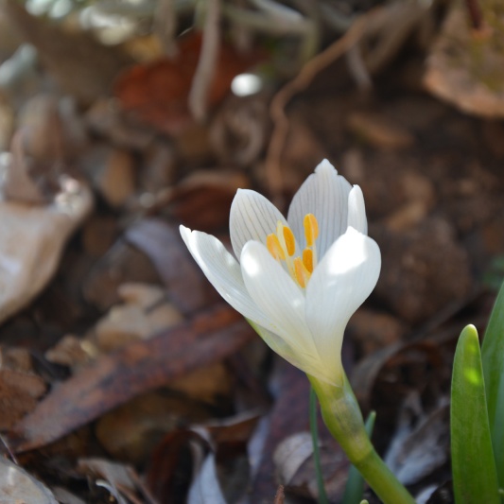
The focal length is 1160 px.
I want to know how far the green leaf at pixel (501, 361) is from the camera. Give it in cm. approx. 26.2cm
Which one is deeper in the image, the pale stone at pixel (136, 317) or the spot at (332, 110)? the spot at (332, 110)
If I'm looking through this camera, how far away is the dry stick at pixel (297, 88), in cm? approx. 38.2cm
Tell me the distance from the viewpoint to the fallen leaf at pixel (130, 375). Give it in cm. approx. 30.8cm
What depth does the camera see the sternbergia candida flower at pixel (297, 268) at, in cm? approx. 24.3cm
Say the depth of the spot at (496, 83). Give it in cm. approx. 34.6cm
